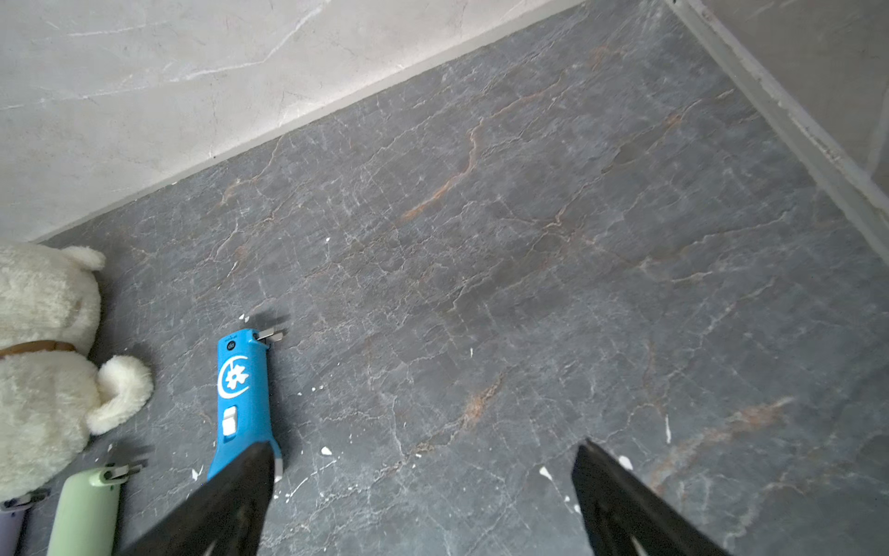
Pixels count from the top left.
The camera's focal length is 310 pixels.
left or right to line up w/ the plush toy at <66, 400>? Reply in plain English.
Compared with the jaws, the plush toy at <66, 400> is off to the left.
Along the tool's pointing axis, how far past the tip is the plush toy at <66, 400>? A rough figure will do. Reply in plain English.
Along the gripper's pointing direction, the plush toy at <66, 400> lies ahead of the fingertips by 5 in.
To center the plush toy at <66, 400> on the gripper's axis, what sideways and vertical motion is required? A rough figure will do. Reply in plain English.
The sideways and vertical offset from the gripper's axis to the plush toy at <66, 400> is 12 in left and 5 in down.
